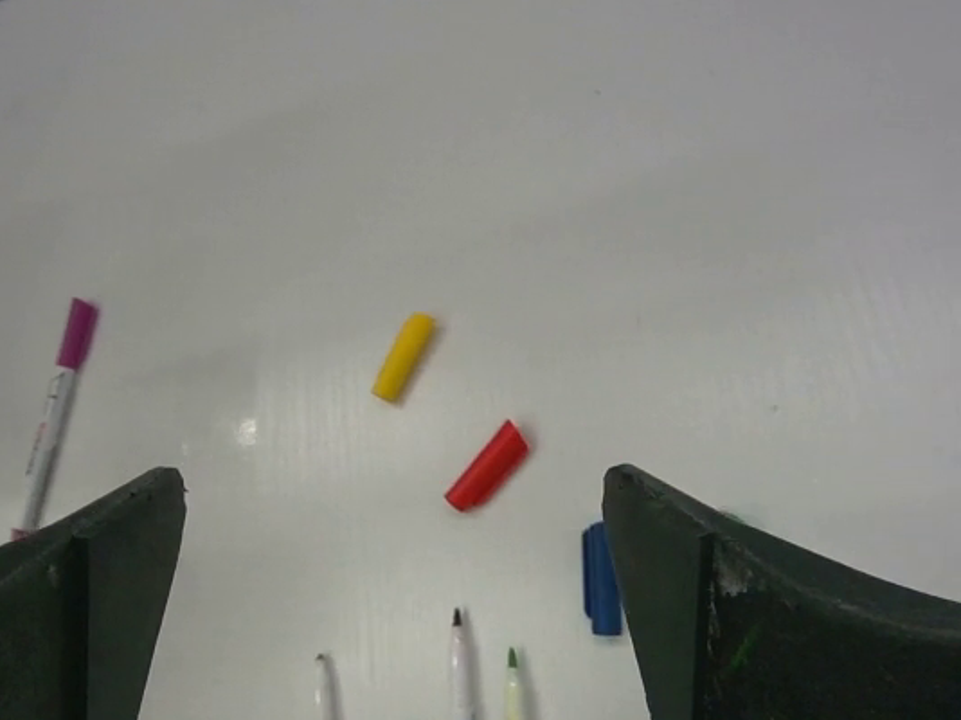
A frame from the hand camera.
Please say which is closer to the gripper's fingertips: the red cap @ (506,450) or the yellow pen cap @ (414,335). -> red cap
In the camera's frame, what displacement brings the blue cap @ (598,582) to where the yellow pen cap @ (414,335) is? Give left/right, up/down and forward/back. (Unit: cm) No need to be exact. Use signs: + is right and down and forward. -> [-7, -10, +5]
